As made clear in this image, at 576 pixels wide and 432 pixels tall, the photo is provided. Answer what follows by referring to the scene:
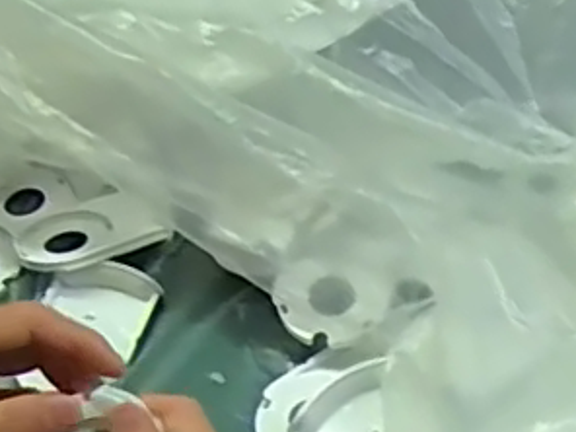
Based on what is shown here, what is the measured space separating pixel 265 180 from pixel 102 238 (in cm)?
10.0

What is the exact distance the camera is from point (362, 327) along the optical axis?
52.1 centimetres

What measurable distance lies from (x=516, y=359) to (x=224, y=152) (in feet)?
0.56

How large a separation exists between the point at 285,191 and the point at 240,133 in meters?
0.04

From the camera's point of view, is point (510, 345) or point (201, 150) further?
point (201, 150)

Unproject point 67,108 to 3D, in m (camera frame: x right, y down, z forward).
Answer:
(-0.110, -0.054, 0.540)

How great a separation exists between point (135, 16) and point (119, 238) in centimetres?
11.6

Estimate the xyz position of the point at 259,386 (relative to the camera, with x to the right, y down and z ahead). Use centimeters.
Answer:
(-1.3, 8.1, 51.8)

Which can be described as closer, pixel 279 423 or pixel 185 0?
pixel 279 423

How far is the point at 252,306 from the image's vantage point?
1.819 ft

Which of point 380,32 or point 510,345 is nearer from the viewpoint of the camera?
point 510,345

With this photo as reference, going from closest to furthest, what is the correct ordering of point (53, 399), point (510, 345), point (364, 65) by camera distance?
point (53, 399), point (510, 345), point (364, 65)

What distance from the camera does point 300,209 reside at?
1.766 feet

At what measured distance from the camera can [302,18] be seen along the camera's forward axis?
55.6 cm

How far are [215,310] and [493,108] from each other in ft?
0.57

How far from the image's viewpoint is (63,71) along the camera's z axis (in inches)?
20.94

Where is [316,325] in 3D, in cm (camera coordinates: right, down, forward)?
(1.4, 5.3, 52.1)

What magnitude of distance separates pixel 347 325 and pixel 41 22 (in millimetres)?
208

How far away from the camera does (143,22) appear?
0.54 m

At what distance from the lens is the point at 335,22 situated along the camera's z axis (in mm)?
551

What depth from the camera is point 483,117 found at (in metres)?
0.51

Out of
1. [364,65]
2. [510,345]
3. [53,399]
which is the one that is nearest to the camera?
[53,399]

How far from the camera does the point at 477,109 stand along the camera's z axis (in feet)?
1.67
